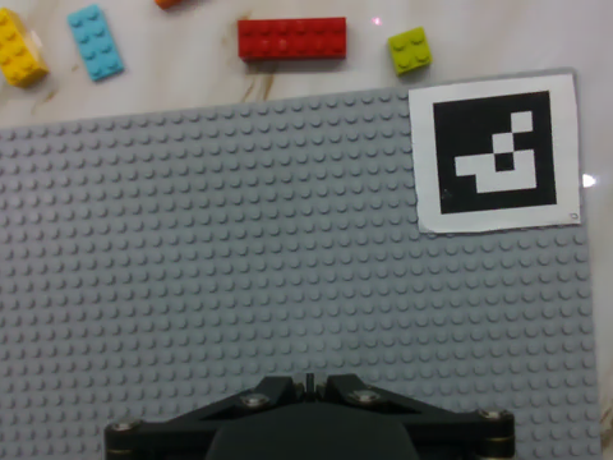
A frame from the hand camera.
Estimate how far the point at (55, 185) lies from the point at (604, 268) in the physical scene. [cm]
approximately 25.5cm
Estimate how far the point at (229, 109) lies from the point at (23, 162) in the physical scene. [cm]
approximately 10.1cm
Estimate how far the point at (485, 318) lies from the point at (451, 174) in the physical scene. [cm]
approximately 6.8cm
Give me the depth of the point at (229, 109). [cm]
approximately 26.3cm
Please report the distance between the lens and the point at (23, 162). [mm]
approximately 275mm
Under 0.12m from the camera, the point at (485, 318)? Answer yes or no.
no
